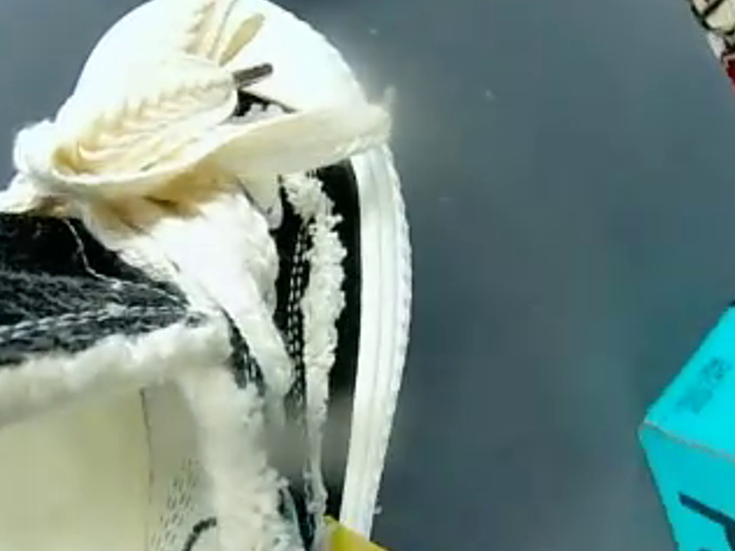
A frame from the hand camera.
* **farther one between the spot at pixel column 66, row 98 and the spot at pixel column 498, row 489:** spot at pixel column 498, row 489
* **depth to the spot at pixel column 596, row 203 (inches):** 10.5
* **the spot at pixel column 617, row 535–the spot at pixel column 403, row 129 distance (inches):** 11.3
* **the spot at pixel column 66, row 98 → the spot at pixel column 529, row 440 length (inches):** 12.0
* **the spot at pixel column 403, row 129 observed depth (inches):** 9.5
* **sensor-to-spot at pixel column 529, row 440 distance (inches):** 9.9
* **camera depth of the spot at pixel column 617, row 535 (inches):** 10.5
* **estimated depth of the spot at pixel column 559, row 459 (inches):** 10.1
